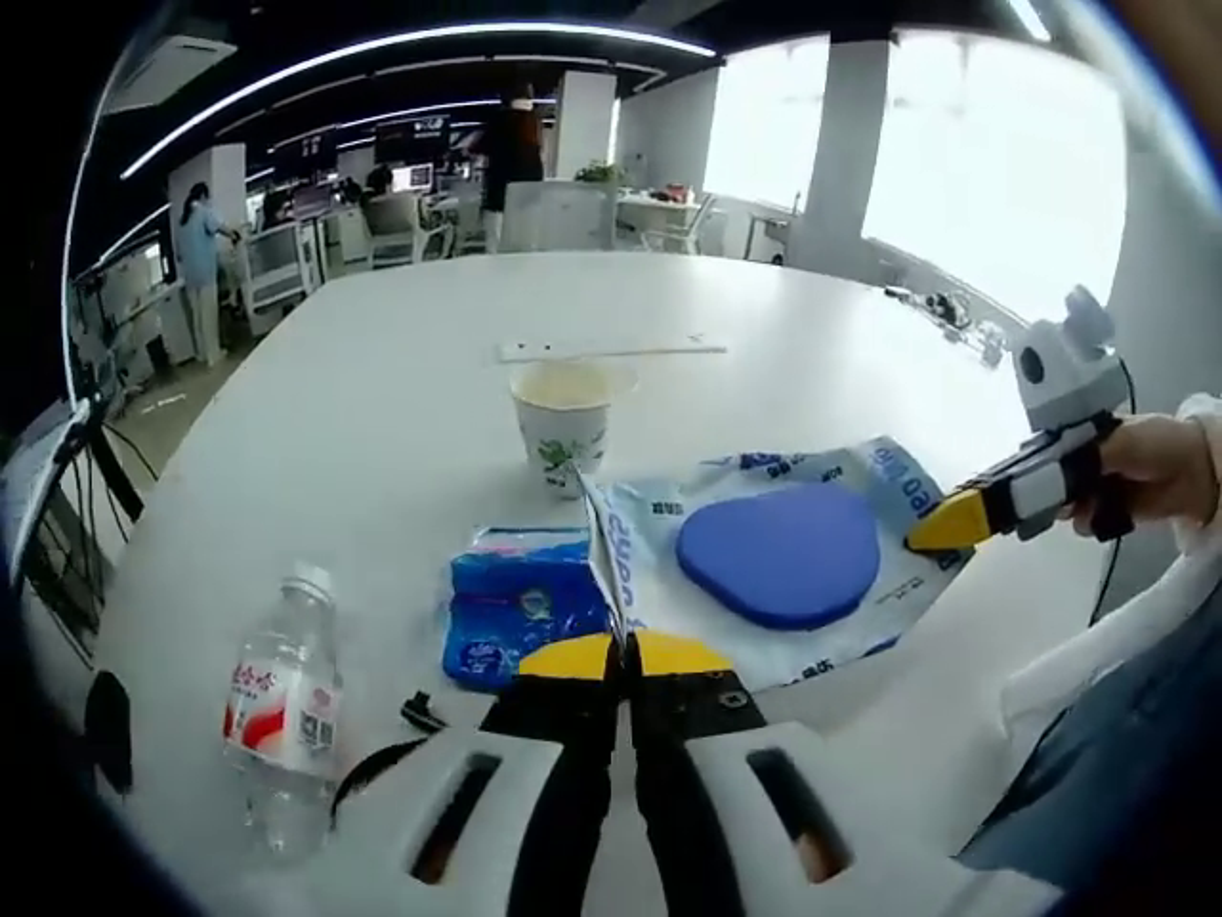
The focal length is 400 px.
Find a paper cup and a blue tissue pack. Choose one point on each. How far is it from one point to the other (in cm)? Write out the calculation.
Paper cup: pixel (562, 396), depth ≈ 27.8 cm
Blue tissue pack: pixel (527, 593), depth ≈ 20.0 cm
Offset across the image ≈ 11.4 cm
Depth offset = 27.8 - 20.0 = 7.8 cm
Distance = √(offset across the image² + depth offset²) = √(11.4² + 7.8²) = 13.8 cm
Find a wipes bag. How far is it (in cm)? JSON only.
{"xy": [638, 514], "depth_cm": 16.3}
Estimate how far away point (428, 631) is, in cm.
19.2
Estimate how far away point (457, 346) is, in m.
0.46
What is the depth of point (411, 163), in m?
2.23
